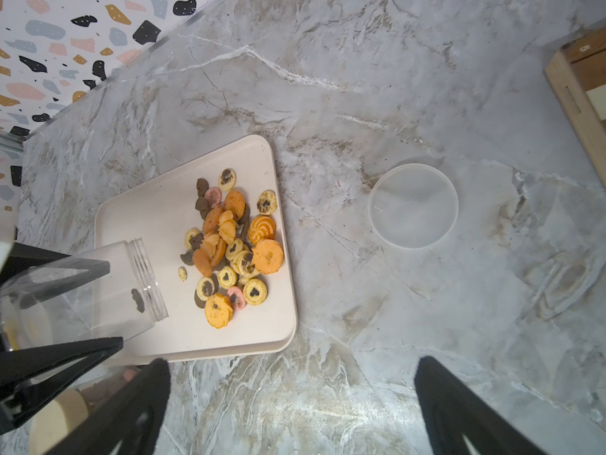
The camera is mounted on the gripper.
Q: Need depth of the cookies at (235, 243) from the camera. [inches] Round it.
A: approx. 13 inches
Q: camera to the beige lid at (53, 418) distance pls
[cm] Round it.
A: approx. 28 centimetres
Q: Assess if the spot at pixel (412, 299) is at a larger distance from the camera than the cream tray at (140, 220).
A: no
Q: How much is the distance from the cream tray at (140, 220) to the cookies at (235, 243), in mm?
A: approx. 216 millimetres
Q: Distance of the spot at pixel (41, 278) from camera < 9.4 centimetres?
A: no
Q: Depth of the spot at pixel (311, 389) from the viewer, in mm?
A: approx. 292 millimetres
